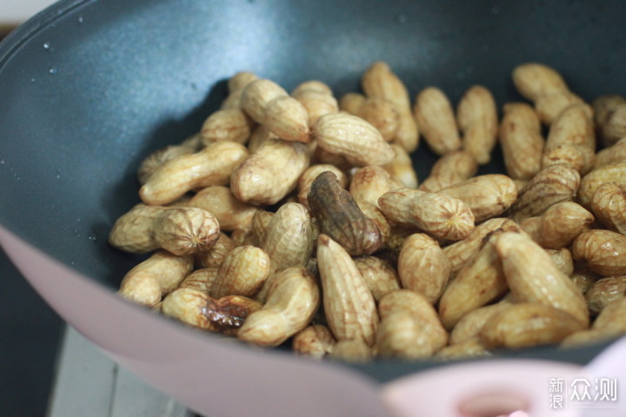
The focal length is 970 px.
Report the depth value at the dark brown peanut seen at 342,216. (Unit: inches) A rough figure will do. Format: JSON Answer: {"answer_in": 12}
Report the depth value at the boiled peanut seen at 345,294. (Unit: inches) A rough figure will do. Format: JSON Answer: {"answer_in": 11}
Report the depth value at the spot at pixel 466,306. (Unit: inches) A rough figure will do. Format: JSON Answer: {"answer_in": 11}
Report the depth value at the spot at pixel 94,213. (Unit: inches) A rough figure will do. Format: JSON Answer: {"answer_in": 13}
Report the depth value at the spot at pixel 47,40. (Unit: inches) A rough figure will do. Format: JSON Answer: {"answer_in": 13}
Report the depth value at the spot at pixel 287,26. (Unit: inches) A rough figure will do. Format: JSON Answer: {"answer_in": 15}
